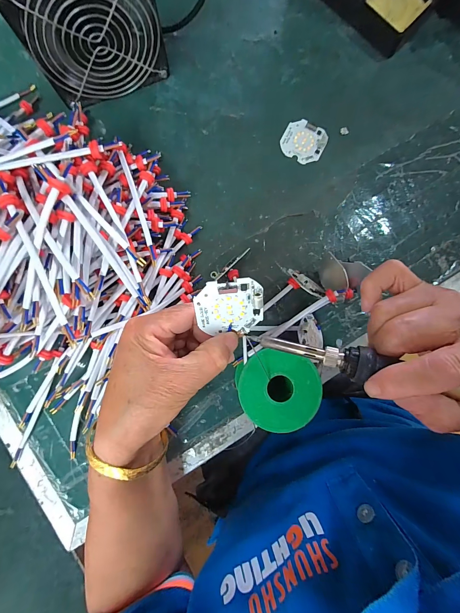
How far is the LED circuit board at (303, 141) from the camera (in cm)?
31.4
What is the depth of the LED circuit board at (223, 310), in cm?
19.3
